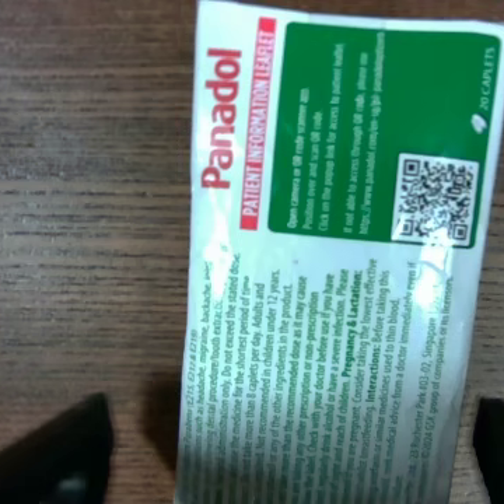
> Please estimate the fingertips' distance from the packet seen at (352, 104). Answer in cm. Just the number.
6.3
